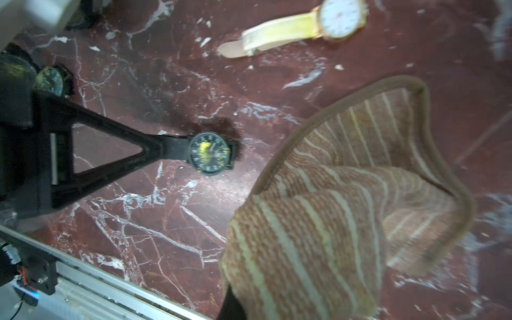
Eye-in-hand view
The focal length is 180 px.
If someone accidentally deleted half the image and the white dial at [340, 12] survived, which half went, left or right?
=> left
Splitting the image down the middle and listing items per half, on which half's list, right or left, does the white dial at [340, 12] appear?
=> right
